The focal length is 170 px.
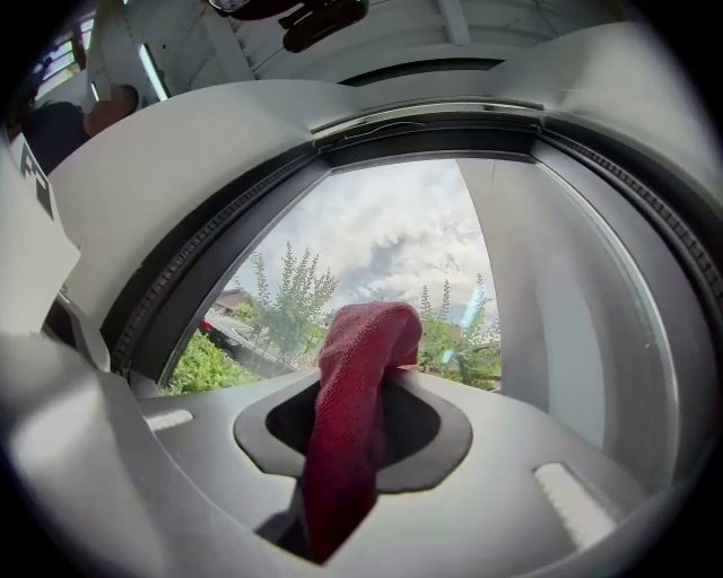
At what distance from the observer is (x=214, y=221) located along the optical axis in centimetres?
24.8

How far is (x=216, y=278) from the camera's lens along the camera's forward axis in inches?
10.30

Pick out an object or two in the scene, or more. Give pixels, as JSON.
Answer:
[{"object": "pane", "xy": [384, 254]}, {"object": "cloth", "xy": [359, 390]}]

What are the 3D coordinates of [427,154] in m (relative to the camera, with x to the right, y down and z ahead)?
(0.200, -0.399, 0.423)

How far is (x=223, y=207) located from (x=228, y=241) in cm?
7.0

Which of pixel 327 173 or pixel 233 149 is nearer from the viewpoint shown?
pixel 233 149

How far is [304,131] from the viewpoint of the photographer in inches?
17.74

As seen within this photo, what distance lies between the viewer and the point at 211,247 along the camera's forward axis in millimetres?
249

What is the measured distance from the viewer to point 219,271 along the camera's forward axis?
0.27 metres

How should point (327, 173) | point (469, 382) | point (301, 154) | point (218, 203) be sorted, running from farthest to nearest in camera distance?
point (469, 382)
point (327, 173)
point (301, 154)
point (218, 203)

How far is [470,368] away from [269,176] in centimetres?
228.9

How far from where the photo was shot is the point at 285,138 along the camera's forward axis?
39.3cm

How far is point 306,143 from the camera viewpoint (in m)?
0.47

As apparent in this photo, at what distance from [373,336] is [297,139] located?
65.0 centimetres

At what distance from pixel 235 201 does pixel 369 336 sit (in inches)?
14.98

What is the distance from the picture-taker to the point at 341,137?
0.43 metres

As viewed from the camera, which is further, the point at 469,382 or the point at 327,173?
the point at 469,382

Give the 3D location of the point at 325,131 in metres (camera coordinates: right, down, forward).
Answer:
(-0.120, -0.522, 0.455)
